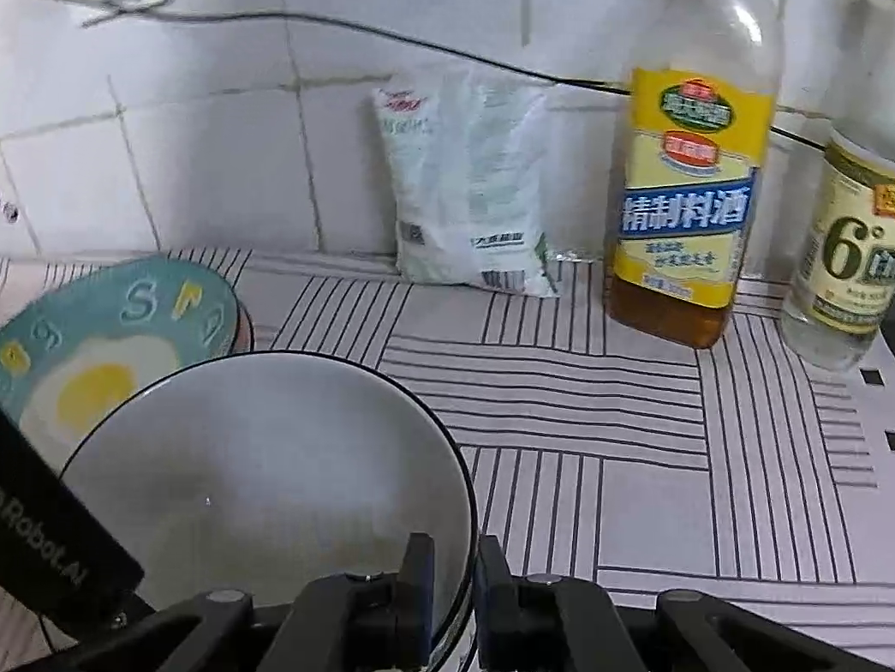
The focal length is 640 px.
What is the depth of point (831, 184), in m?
0.283
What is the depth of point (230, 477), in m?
0.177
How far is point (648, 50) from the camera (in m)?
0.268
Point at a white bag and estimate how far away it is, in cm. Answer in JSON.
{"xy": [462, 136], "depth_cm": 33.9}
